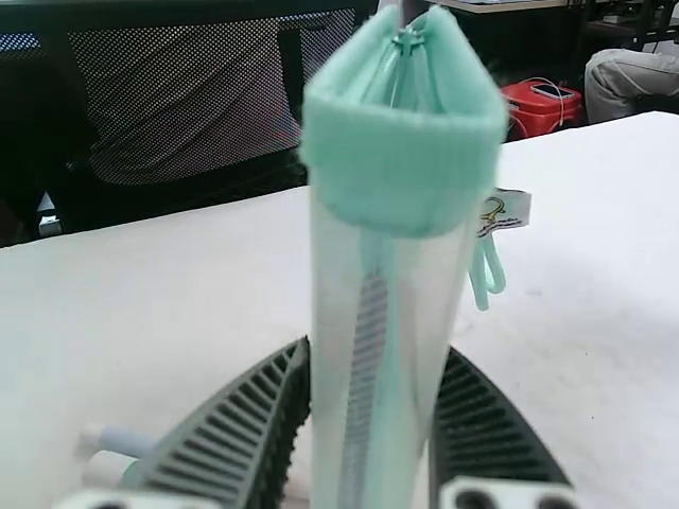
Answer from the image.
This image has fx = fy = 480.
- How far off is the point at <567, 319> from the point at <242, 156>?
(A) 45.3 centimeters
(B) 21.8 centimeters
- (A) 45.3 centimeters
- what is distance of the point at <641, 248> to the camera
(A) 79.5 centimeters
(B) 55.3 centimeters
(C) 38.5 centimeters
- (C) 38.5 centimeters
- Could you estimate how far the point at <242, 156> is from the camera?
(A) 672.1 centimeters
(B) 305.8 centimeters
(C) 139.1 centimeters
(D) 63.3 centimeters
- (D) 63.3 centimeters
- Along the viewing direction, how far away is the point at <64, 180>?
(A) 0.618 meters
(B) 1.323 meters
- (A) 0.618 meters
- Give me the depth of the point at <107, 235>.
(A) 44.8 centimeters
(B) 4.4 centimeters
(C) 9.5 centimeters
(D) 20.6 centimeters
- (A) 44.8 centimeters
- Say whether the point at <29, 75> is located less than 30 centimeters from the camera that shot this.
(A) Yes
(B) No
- (B) No
